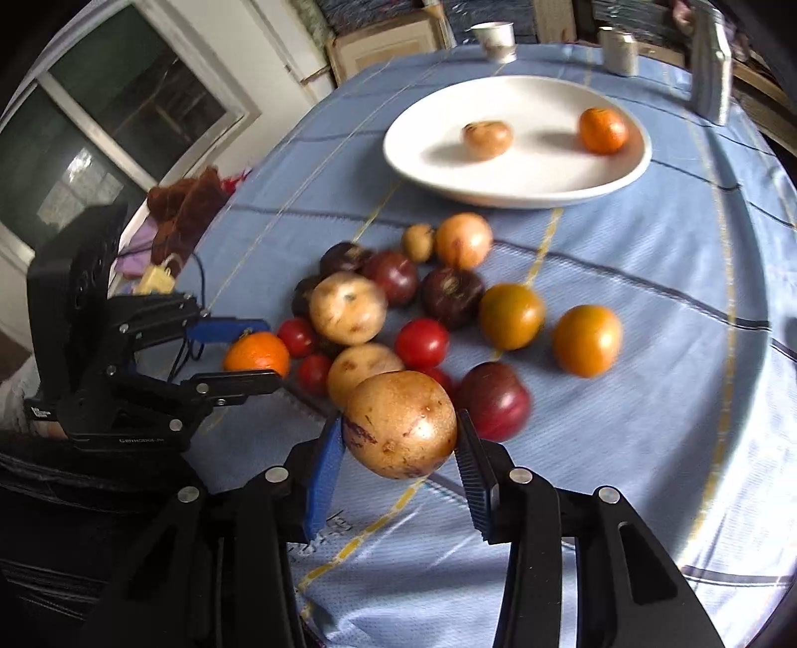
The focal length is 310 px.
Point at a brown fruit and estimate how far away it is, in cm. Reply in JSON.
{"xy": [399, 419], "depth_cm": 10.1}
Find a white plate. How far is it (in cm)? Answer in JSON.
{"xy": [546, 169], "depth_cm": 21.3}
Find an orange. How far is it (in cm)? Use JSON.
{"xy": [261, 349], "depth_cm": 17.6}
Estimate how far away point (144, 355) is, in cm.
34.0
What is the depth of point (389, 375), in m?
0.114
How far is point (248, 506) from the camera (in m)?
0.060
